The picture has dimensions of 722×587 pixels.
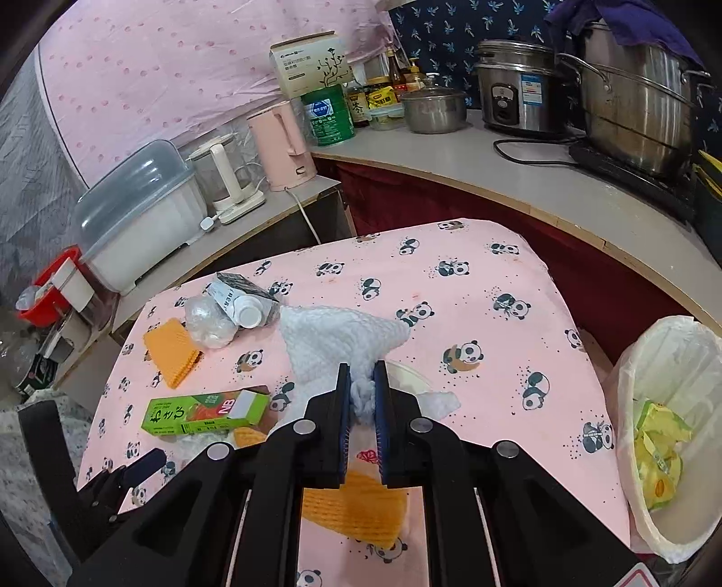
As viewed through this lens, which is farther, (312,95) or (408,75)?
(408,75)

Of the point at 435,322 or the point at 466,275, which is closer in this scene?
the point at 435,322

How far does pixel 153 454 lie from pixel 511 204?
51.5 centimetres

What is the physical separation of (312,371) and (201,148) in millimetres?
723

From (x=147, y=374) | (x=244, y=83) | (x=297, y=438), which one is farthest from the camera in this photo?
(x=244, y=83)

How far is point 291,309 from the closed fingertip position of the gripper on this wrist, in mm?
63

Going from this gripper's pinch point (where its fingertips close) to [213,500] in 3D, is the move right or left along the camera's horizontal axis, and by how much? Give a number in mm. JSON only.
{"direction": "left", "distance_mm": 36}

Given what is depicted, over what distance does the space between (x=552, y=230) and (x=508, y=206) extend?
0.074 meters

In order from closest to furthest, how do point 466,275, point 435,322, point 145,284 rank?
point 435,322
point 466,275
point 145,284

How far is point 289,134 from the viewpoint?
59.2 centimetres

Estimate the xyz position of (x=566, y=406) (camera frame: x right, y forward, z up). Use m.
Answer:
(0.159, 0.165, -0.080)

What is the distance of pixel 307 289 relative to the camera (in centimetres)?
34.6

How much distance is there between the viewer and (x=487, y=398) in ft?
0.647

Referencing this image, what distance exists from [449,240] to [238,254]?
48.5 centimetres

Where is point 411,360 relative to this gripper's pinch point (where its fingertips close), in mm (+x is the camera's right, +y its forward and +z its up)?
(42, 112, -13)

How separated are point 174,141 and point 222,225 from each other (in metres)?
0.361

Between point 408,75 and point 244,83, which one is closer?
point 244,83

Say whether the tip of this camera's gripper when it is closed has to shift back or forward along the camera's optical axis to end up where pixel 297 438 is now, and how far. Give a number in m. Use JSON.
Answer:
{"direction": "back", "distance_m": 0.052}

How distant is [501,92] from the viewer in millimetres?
449

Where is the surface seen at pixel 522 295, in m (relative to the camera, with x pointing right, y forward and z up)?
(0.160, 0.248, 0.009)

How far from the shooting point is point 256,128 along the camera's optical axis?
0.601m

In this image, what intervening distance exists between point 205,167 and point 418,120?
58.1 centimetres

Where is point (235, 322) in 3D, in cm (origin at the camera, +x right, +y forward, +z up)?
(-14.5, 29.4, -2.1)

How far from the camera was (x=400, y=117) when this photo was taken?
27.70 inches

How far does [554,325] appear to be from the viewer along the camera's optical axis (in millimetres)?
213

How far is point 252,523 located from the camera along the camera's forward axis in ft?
0.139

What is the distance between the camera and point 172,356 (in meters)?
0.304
